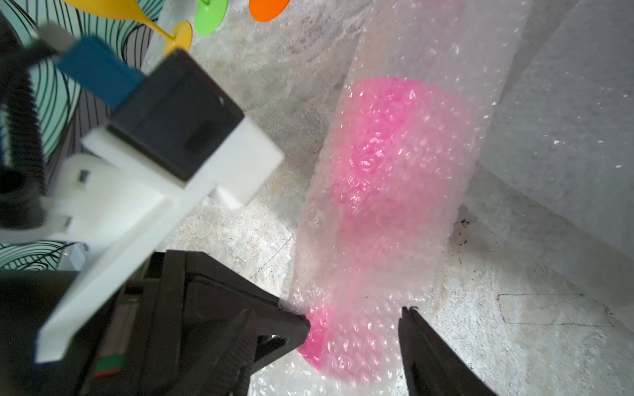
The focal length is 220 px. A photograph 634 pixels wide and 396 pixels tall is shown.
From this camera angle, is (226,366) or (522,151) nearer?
(226,366)

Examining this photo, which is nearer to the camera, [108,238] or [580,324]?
[108,238]

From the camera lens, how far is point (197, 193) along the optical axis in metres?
0.074

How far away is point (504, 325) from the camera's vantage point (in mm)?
155

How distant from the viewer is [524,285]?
0.153 metres

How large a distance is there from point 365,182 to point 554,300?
146mm

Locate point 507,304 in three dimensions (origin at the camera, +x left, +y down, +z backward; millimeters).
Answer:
(-131, 71, -156)

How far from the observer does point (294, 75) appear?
0.259 meters

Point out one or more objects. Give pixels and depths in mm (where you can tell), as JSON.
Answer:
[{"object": "bubble wrap tube", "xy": [429, 44]}, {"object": "wrapped pink goblet", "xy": [388, 160], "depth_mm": 133}]

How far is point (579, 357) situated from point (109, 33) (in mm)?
752

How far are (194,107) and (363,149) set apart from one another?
0.094 meters

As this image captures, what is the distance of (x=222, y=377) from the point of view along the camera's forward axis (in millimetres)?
68

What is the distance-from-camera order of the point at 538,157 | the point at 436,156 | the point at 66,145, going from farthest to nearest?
the point at 66,145 > the point at 538,157 > the point at 436,156

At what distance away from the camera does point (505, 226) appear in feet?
0.526

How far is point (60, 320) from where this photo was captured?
0.205 feet

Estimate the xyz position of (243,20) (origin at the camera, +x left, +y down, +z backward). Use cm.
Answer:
(10.8, -23.2, -31.3)

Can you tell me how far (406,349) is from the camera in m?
0.087

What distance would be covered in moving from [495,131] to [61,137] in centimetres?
68.4
